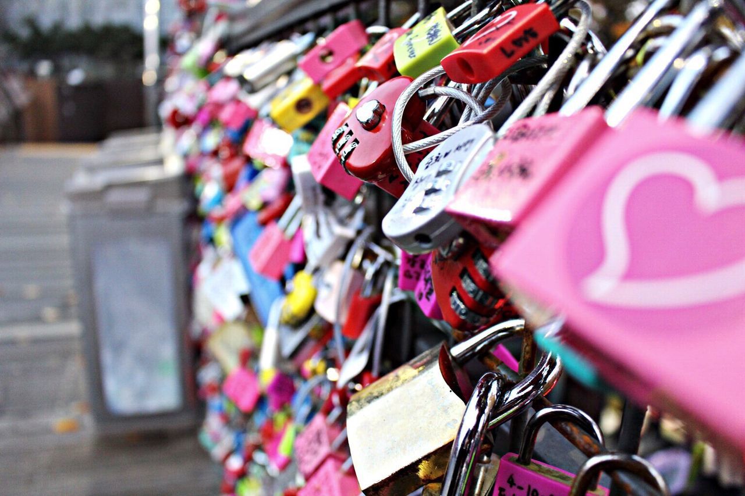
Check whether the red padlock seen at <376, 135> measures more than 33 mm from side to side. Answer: yes
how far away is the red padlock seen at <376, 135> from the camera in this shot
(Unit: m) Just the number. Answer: 0.488
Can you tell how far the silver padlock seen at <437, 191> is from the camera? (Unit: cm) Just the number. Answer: 41.0
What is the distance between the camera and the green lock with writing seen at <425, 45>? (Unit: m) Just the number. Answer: 0.514
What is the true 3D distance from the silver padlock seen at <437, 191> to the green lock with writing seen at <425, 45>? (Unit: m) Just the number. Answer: 0.133
